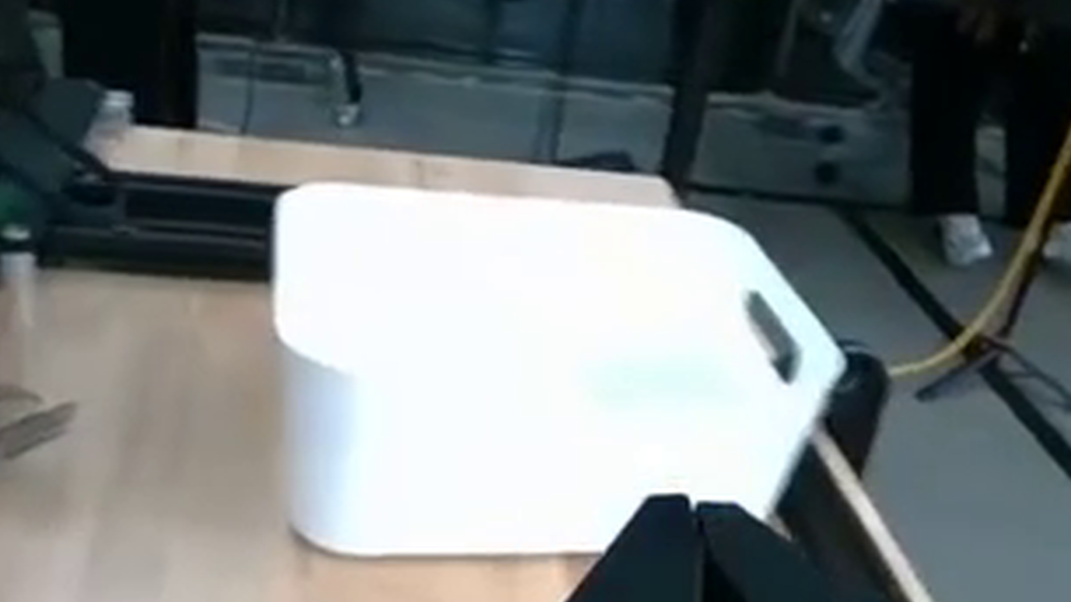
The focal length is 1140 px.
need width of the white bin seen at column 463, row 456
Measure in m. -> 0.191 meters
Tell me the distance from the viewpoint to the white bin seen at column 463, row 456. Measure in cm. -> 36.6 centimeters
